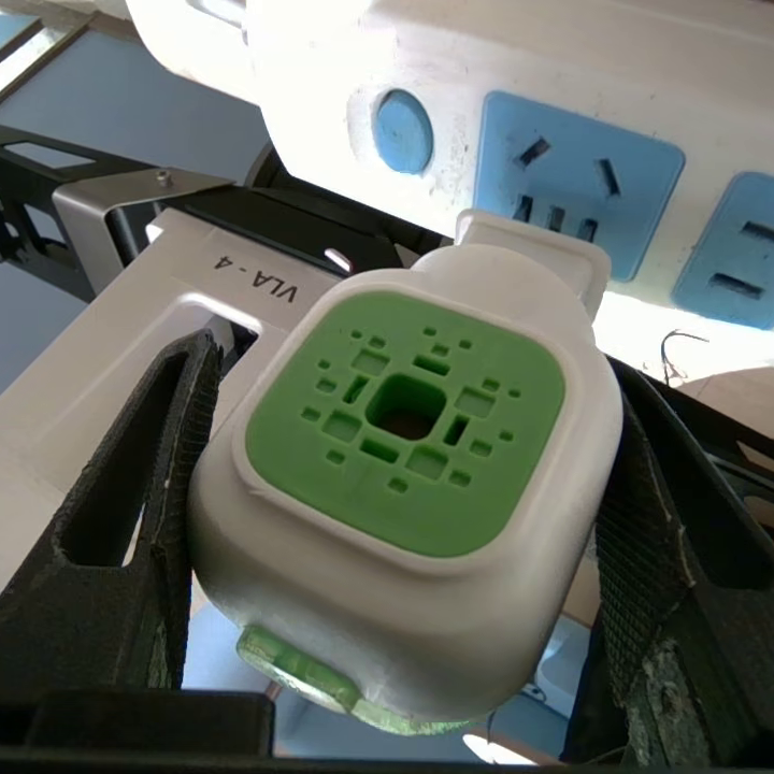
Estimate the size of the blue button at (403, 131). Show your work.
Real size ≈ 1.8 cm
Edge pixels: (403, 90), (403, 172)
Size in the image = 172 - 90 = 82 px
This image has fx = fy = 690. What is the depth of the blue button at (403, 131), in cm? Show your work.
Depth = focal length · real size / size in the image = 690 · 1.8 / 82 = 15.1 cm
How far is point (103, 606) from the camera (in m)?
0.078
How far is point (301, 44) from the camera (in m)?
0.148
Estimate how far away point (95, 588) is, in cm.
8.0
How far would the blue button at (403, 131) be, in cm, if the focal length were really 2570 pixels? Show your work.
Depth = focal length · real size / size in the image = 2570 · 1.8 / 82 = 56.4 cm
